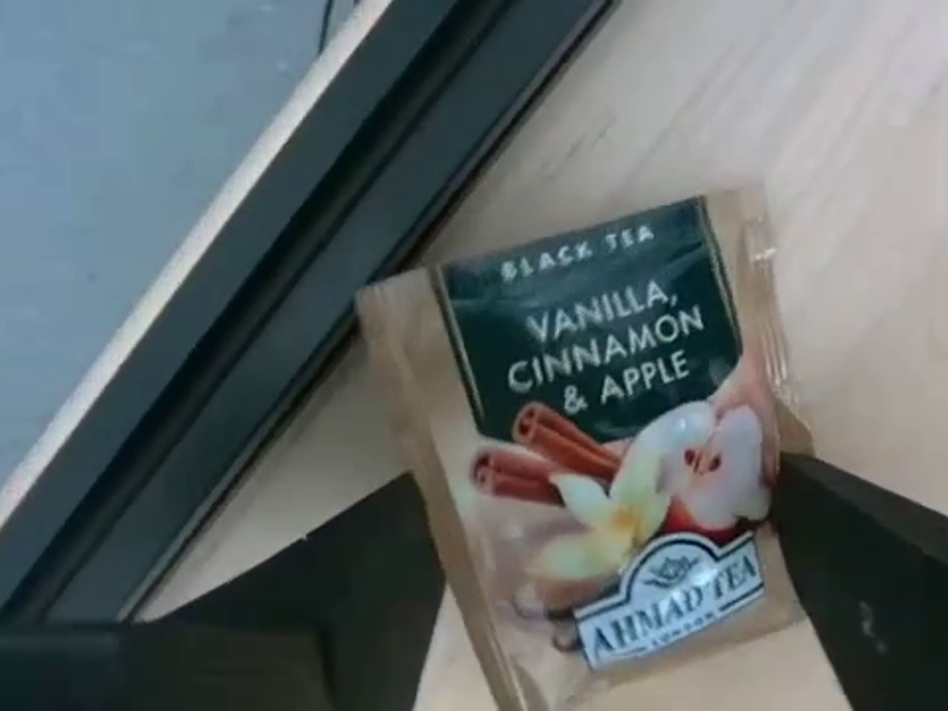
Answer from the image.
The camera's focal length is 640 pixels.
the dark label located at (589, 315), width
approximately 3.7 cm
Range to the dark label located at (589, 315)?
approximately 8.4 cm
